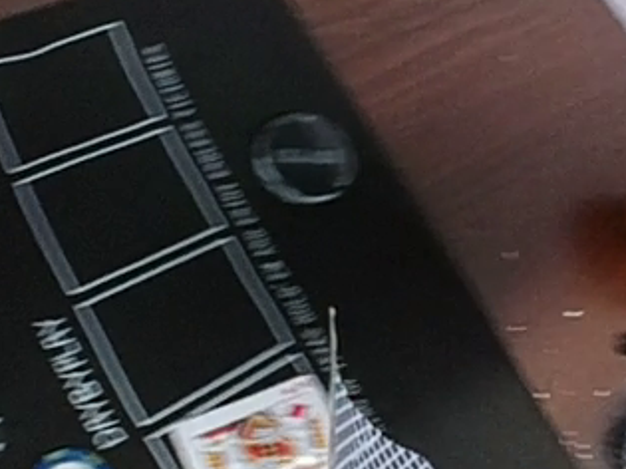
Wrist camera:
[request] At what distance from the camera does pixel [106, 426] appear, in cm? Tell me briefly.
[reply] From the lens, pixel [106, 426] is about 31.3 cm away.
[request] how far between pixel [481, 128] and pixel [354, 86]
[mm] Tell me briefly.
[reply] Taking depth into account, pixel [481, 128] and pixel [354, 86] are 112 mm apart.
